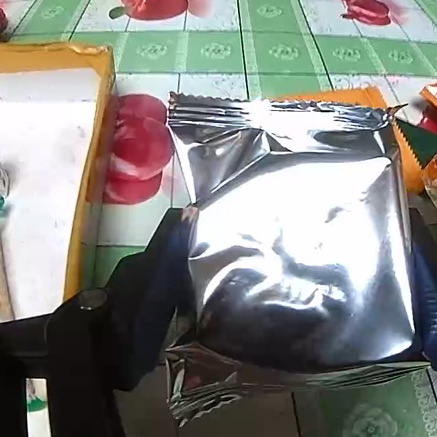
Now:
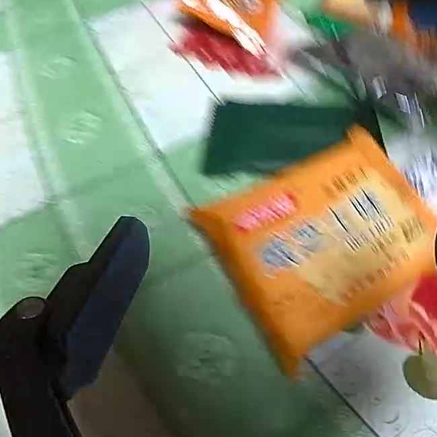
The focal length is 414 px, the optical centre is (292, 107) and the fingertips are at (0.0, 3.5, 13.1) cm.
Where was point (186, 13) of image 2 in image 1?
[428, 102]
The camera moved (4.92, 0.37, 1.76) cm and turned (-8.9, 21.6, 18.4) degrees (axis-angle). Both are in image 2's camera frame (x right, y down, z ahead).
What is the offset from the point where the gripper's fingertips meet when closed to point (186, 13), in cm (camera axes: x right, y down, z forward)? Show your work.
Same point in image 1: (428, 102)
Lens distortion: too large to triangulate
Estimated depth ≈ 26.7 cm
Right of the camera ≈ -7.1 cm
Down from the camera ≈ -6.3 cm
From the fingertips = (right, down, depth) − fingertips = (-7.1, -6.3, 26.7) − (0.0, 3.5, 13.1) = (-7.1, -9.8, 13.6) cm
Is that point where the fingertips would close? no
